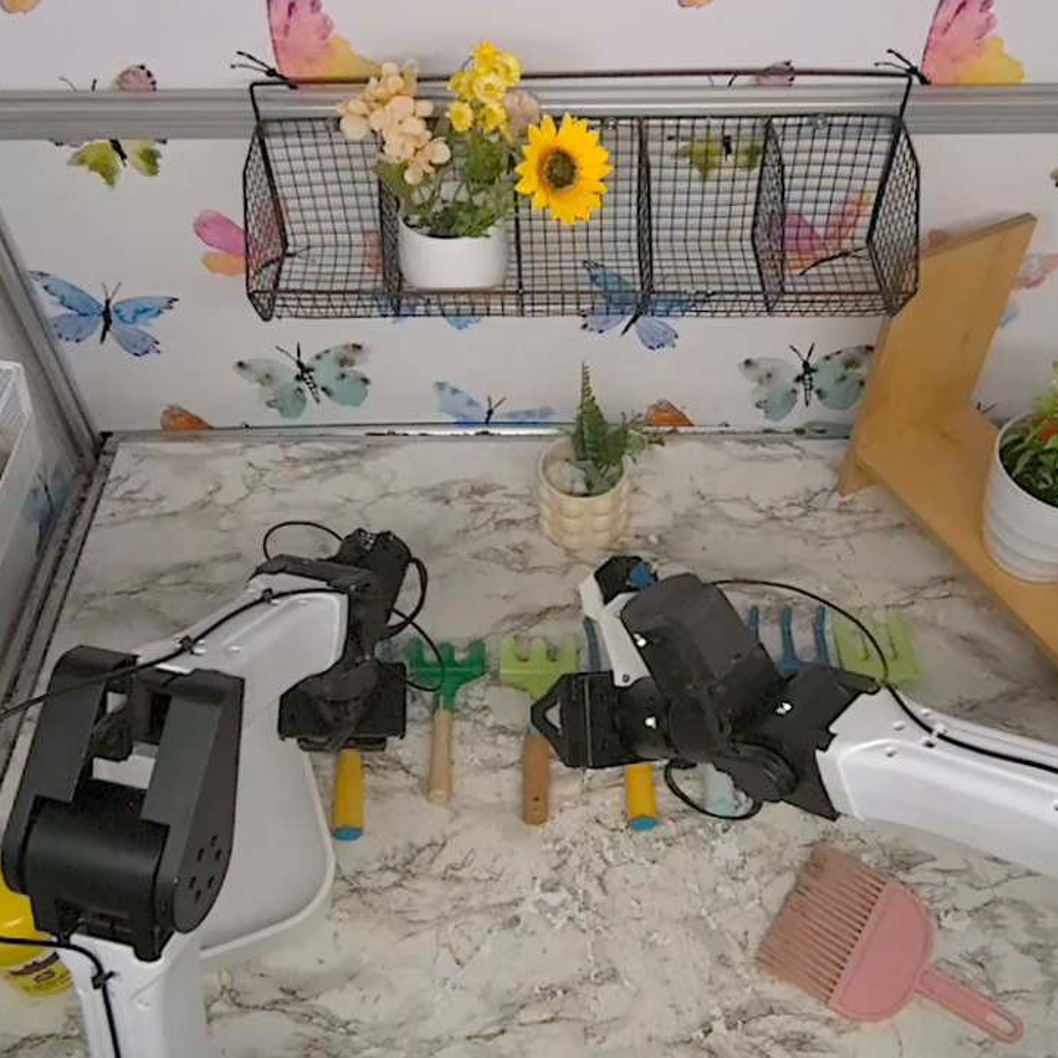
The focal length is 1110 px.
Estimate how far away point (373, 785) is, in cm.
97.3
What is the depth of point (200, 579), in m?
1.111
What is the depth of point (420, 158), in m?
0.854
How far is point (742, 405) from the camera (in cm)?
125.1
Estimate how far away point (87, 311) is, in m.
1.141
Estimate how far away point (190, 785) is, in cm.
52.6
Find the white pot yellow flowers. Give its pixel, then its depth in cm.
(458, 164), 88.2 cm
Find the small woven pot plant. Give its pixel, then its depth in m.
(583, 480), 1.122 m
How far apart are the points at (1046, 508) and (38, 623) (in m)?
0.971
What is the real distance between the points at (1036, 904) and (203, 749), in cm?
70.0
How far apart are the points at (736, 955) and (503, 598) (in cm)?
40.4
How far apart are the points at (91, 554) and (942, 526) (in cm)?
85.0
